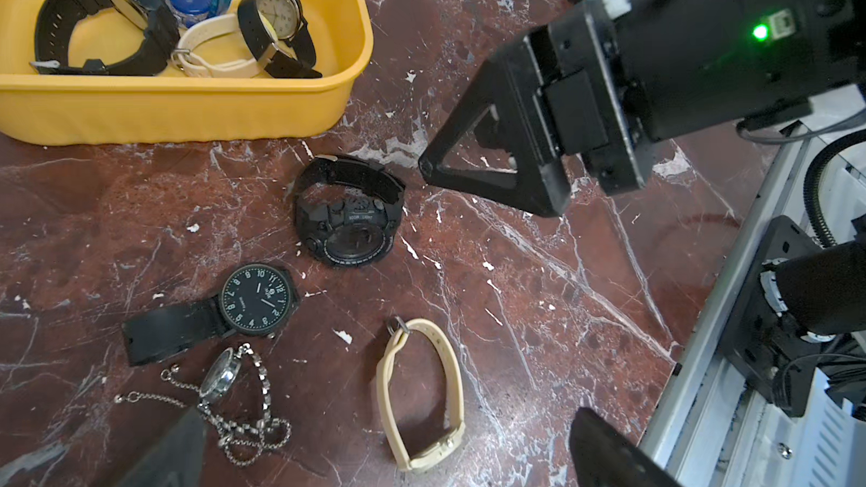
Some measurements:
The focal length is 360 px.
Prompt: If the end effector should aim straight at the cream watch at 412,464, what in-plane move is needed? A rough figure will do.
Response: About 0.01 meters right and 0.09 meters down.

Prompt: Forward distance along the gripper's axis, fingertips to the cream watch at 412,464? A rough figure will do.
Response: Approximately 0.05 meters.

Prompt: Check whether the chunky black watch at 254,304 lies right of the TCP.
Response: no

Prompt: How far should I advance the hand so its fingertips are level with the chunky black watch at 254,304? A rough figure will do.
Response: About 0.10 meters.

